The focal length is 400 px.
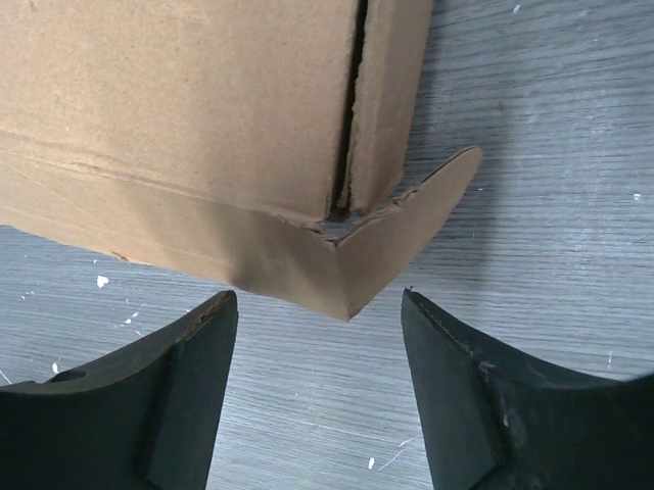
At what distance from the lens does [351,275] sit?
0.111 m

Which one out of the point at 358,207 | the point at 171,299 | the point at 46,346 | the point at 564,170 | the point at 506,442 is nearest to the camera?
the point at 506,442

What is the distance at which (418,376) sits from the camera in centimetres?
12.4

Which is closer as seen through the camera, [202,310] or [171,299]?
[202,310]

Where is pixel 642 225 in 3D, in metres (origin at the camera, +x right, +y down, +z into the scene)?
(0.106, -0.008, 0.131)

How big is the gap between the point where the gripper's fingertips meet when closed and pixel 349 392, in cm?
7.5

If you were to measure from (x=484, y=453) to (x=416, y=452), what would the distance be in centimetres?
14.0

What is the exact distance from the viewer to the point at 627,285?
138 mm

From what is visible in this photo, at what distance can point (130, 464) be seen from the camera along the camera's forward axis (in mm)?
71

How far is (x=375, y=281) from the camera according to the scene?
119 millimetres

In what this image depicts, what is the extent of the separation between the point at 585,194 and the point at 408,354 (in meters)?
0.080

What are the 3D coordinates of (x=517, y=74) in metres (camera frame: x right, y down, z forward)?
(0.063, -0.057, 0.128)

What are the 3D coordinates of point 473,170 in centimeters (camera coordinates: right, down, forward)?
(5.4, -2.8, 14.2)

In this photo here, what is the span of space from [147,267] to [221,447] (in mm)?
124

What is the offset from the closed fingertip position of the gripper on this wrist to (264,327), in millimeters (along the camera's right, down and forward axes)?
(-27, 21, 54)

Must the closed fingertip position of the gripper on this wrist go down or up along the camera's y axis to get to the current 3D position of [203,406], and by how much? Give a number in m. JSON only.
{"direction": "down", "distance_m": 0.026}

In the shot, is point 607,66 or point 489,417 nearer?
point 489,417

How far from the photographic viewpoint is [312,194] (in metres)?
0.101

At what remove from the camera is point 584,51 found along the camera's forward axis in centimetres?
12.0

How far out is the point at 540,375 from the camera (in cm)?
7.0

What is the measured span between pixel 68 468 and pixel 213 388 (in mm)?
62

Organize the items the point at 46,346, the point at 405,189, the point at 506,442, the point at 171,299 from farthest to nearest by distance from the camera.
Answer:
the point at 46,346
the point at 171,299
the point at 405,189
the point at 506,442

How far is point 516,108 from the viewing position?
0.431 feet

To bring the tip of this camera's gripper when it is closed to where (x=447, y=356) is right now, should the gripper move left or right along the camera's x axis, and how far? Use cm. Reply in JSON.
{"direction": "right", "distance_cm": 3.2}

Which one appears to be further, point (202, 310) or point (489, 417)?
point (202, 310)

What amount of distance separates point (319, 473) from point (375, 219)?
18.2 centimetres

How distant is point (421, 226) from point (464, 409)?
59 mm
